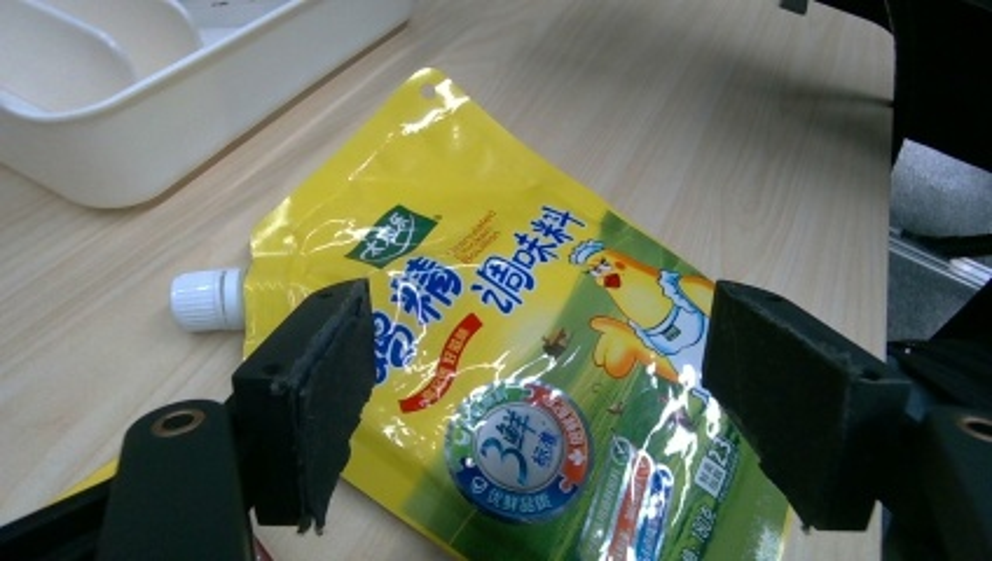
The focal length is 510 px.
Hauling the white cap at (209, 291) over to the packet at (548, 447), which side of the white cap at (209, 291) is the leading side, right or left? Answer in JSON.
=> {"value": "right"}
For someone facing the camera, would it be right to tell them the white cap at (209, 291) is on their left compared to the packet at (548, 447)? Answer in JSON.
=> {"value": "no"}
